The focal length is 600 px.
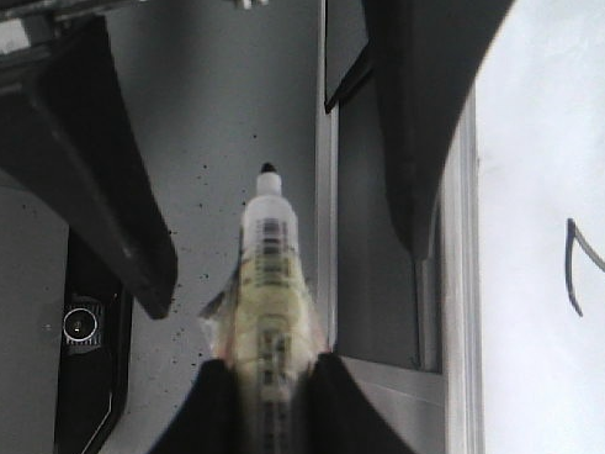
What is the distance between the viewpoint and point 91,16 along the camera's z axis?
137mm

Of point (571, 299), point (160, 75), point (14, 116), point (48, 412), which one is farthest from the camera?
point (160, 75)

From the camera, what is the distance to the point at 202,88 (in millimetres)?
1191

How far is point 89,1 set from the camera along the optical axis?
0.391 ft

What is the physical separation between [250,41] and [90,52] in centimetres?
114.8

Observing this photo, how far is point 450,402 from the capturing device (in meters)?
0.31

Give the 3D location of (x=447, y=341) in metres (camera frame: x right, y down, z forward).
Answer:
(0.076, 0.059, 0.318)

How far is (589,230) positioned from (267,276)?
20.6 cm

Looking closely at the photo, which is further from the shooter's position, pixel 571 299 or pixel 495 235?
pixel 495 235

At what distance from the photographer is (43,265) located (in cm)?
81.8

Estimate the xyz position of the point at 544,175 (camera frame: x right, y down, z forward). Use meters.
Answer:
(0.116, -0.024, 0.299)

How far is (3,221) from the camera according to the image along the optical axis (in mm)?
699

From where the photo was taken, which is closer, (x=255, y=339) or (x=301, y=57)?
(x=255, y=339)

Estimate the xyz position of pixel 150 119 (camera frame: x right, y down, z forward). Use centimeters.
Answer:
(-29.2, -20.8, 115.8)

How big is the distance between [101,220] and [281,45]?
1.18 m

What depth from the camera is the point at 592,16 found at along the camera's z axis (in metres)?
0.29

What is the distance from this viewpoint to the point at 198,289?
1.13 meters

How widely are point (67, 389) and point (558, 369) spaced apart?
2.609 ft

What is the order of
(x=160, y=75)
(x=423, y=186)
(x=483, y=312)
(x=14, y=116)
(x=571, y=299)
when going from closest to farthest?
(x=14, y=116) < (x=423, y=186) < (x=571, y=299) < (x=483, y=312) < (x=160, y=75)

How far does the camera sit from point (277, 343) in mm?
112

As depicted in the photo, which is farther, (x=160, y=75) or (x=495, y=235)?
(x=160, y=75)

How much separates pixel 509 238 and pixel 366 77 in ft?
1.21
